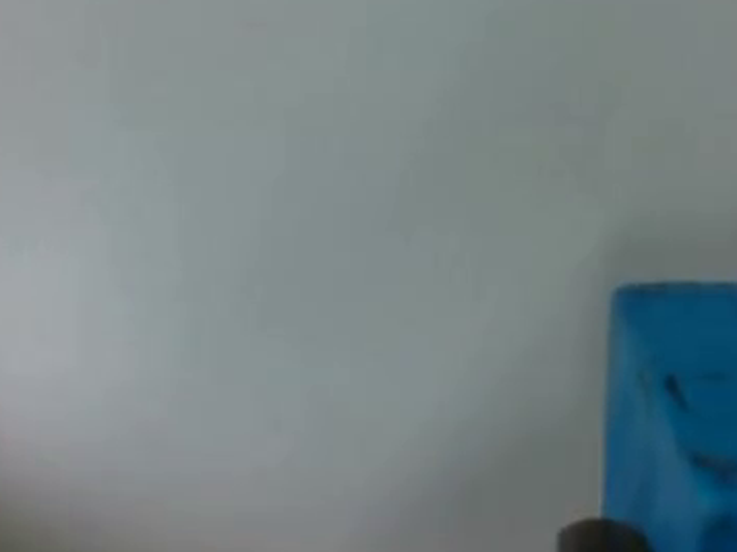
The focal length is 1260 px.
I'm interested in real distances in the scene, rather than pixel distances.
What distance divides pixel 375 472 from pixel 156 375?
36mm

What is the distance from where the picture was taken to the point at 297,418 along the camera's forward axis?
18.6 centimetres

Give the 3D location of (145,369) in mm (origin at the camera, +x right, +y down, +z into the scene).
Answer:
(-33, 14, 191)

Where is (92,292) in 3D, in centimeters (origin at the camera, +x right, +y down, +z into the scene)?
(-4.2, 0.3, 19.4)

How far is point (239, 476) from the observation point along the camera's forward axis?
0.608 ft

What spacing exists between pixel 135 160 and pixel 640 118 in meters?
0.077

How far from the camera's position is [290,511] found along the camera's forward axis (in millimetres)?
184

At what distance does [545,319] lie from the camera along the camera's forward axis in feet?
0.606

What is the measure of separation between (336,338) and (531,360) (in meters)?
0.029

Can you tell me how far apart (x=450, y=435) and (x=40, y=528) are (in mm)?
61

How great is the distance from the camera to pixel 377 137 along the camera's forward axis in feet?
0.630

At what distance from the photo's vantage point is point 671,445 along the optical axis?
0.359 feet

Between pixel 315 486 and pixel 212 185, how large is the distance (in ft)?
0.160

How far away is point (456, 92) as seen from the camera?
0.627 feet

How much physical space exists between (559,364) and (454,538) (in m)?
0.029

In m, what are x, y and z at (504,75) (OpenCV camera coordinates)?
(0.021, -0.031, 0.190)

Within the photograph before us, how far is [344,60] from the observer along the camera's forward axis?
19.4 centimetres

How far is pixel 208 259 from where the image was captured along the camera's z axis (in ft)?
0.632
